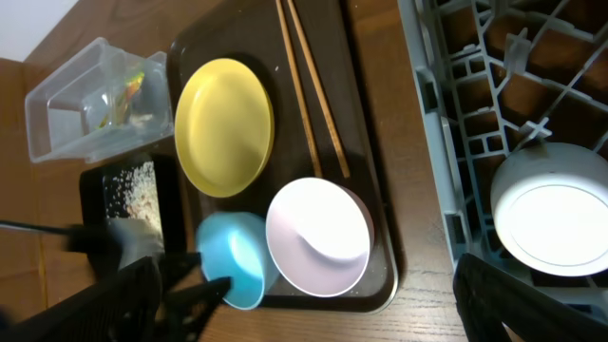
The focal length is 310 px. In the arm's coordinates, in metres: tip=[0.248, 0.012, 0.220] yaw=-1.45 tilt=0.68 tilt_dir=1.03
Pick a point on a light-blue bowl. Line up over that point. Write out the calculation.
Light-blue bowl: pixel (231, 234)
Going straight down, the gripper lands at: (435, 200)
Gap right in the image ≈ -0.239 m
Gap up in the image ≈ -0.058 m
Image right, in the arm's axes = (cos(yaw), sin(yaw)) = (cos(-1.45), sin(-1.45)) = (0.121, -0.993)
Image up, in the arm's axes = (-sin(yaw), cos(yaw)) = (0.993, 0.121)
Move = gap right · image right + gap up · image up = -0.239 · (0.121, -0.993) + (-0.058) · (0.993, 0.121) = (-0.087, 0.230) m
Target = tip + move = (0.248, 0.012) + (-0.087, 0.230) = (0.161, 0.242) m
Length of the move = √((-0.087)² + 0.230²) = 0.246 m
Lined up before moving (within 0.02 m)? 0.246 ≥ 0.02, so no
